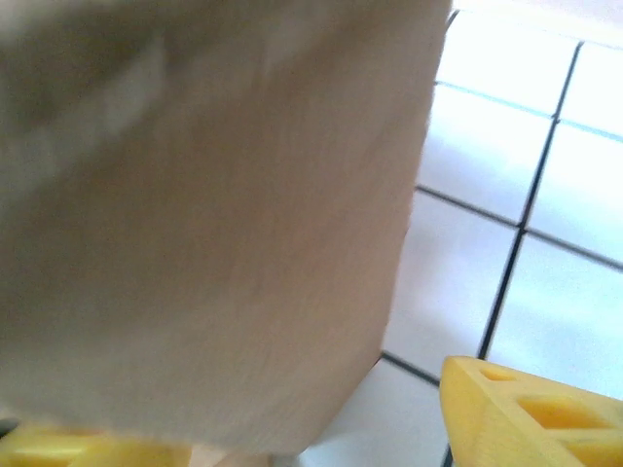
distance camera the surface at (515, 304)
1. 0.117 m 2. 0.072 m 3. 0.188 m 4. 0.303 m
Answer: 3. 0.188 m
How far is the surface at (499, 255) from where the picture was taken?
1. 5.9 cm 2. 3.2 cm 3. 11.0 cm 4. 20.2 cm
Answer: 4. 20.2 cm
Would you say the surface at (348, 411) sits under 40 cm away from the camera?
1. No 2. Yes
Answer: 2. Yes
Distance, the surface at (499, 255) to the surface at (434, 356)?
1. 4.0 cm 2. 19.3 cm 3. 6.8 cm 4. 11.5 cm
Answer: 3. 6.8 cm
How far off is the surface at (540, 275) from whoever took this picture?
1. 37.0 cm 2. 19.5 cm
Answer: 2. 19.5 cm
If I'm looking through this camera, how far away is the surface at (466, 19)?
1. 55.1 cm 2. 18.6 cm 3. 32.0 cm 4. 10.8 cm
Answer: 3. 32.0 cm
